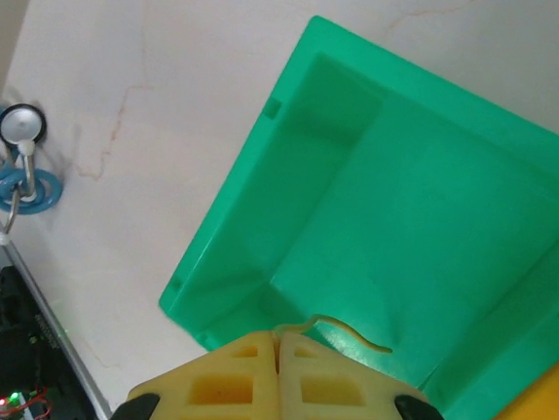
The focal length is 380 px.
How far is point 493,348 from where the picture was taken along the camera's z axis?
0.374ft

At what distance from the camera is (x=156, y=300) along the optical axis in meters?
0.293

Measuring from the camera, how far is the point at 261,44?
238 mm

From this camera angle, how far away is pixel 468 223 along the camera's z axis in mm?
176

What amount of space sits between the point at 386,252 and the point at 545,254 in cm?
6.7

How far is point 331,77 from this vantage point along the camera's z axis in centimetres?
14.4

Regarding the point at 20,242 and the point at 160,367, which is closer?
the point at 160,367

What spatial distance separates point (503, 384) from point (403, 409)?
65mm

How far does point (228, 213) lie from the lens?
0.509 feet

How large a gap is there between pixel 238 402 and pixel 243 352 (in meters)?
0.011

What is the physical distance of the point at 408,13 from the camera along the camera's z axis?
192mm

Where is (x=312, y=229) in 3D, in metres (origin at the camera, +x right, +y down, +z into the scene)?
(0.018, 0.011, 0.219)

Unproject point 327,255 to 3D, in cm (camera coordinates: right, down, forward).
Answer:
(2.7, 2.6, 21.4)

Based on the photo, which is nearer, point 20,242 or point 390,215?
point 390,215

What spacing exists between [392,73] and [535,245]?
3.99 inches

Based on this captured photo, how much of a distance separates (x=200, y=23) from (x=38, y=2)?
0.228m

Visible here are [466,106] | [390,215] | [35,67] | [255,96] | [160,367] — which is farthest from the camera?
[35,67]

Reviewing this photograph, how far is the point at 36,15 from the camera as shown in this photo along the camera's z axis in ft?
1.234

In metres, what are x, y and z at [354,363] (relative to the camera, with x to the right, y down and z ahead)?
(0.015, 0.030, 0.074)

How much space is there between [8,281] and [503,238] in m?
0.462

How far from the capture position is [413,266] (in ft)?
0.621

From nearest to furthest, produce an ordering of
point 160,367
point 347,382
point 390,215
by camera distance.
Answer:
point 347,382, point 390,215, point 160,367

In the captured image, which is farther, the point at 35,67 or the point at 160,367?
the point at 35,67
